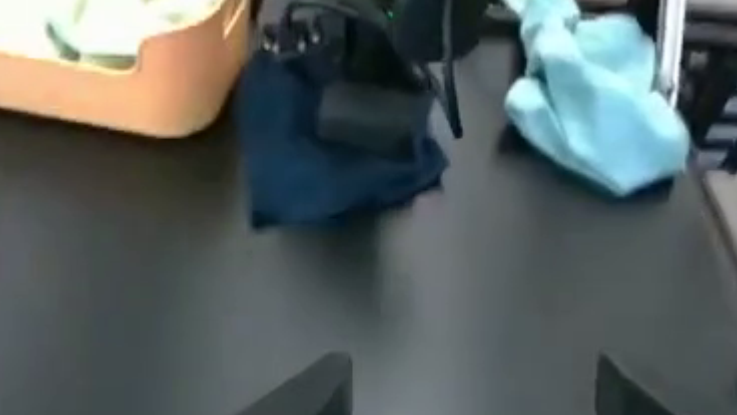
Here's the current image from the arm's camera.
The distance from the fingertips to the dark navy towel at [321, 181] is 421 mm.
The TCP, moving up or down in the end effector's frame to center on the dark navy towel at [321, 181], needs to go 57 mm down.
